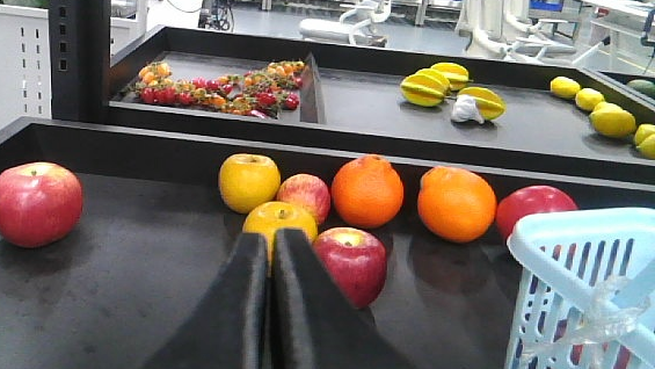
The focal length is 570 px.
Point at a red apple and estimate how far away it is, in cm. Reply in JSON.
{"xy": [350, 265], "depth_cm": 56.8}
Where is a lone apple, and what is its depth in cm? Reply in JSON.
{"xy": [35, 203], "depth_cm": 59.8}
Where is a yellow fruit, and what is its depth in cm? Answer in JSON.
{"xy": [275, 217], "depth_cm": 62.1}
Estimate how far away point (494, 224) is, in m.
0.79
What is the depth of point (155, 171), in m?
0.83
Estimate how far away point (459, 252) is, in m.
0.72
